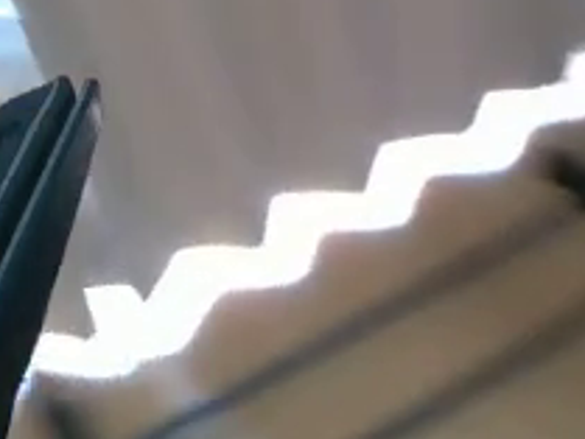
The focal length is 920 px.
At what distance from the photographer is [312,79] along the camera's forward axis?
115.8 centimetres

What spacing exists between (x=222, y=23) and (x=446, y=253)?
42.3 cm

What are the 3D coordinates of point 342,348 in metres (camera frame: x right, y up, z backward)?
(0.064, -0.152, -1.118)

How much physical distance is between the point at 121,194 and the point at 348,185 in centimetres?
32.7

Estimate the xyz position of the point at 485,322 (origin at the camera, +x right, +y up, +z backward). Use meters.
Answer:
(0.237, -0.122, -1.103)

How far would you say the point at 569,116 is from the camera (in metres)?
1.357

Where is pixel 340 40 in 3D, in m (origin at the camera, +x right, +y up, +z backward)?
(0.063, 0.232, -1.141)

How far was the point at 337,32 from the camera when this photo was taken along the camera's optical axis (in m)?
1.131

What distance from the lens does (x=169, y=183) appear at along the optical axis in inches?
45.29

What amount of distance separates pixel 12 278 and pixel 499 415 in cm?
91.5

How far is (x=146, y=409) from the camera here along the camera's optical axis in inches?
43.78

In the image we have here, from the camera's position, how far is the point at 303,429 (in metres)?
1.044

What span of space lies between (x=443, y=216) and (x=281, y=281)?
24.1 centimetres

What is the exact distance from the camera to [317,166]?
4.047 ft

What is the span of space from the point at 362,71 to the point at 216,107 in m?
0.205

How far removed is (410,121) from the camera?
4.159 feet

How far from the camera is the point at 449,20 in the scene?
120.6 centimetres

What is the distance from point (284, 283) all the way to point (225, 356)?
133 mm
